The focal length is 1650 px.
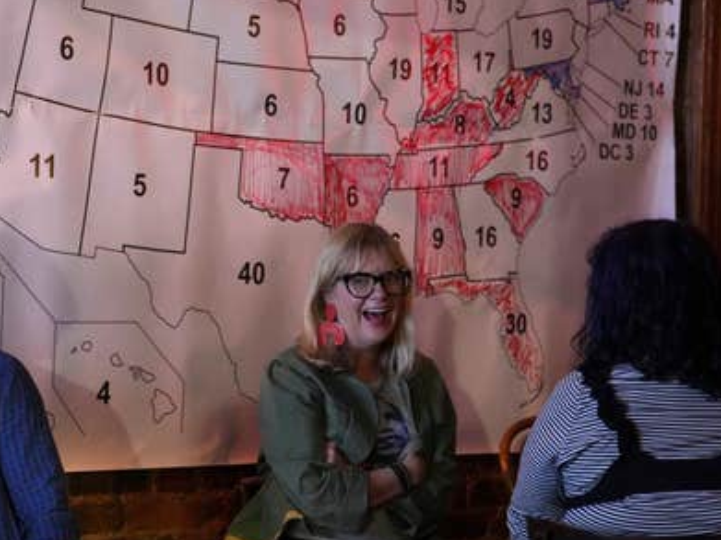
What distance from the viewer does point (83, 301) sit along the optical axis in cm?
371

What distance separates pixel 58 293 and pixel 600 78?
5.52ft

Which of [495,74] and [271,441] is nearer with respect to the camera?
[271,441]

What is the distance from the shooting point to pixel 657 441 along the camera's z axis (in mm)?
2984

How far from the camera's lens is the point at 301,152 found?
4.02 metres

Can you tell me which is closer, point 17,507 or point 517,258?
point 17,507

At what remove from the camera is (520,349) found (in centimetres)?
440

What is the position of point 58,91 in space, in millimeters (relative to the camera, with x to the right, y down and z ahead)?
(-675, -399, 3651)

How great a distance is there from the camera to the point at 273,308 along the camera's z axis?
3.99m

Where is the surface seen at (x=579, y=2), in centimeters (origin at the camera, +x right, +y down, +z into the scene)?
(60, -73, 448)

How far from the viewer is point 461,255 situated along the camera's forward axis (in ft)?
14.1

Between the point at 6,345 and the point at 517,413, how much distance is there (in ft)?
4.74

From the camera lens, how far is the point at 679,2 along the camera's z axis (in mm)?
4643

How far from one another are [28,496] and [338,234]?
112cm

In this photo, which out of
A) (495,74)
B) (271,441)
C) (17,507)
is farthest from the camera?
(495,74)

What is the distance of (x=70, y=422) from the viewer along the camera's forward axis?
146 inches

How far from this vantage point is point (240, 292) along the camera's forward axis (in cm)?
394

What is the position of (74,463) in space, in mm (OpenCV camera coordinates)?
(-648, 439, 3727)

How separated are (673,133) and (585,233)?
41cm

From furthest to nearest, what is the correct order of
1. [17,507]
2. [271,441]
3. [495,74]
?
[495,74] > [271,441] > [17,507]

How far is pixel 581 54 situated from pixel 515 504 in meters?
1.69

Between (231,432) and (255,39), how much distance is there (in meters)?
0.94
